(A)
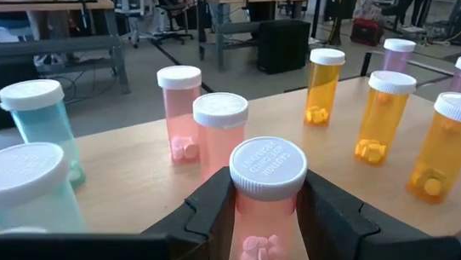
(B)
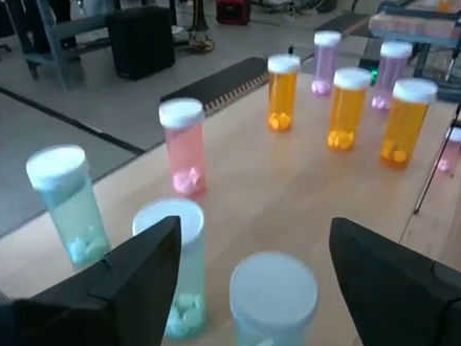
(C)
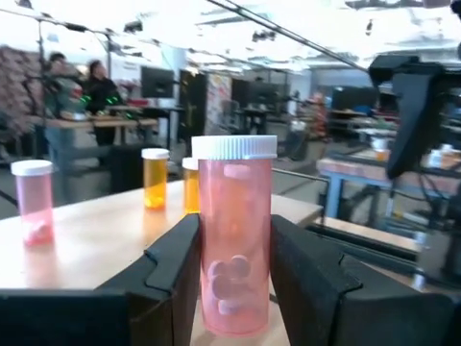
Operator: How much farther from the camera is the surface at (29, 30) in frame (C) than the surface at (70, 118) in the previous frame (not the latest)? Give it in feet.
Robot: 2.6 ft
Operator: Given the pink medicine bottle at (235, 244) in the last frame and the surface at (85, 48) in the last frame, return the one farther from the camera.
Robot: the surface at (85, 48) in the last frame
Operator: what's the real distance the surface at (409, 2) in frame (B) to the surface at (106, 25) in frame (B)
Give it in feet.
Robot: roughly 8.1 ft
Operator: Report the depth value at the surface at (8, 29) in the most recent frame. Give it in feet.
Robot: roughly 10.4 ft
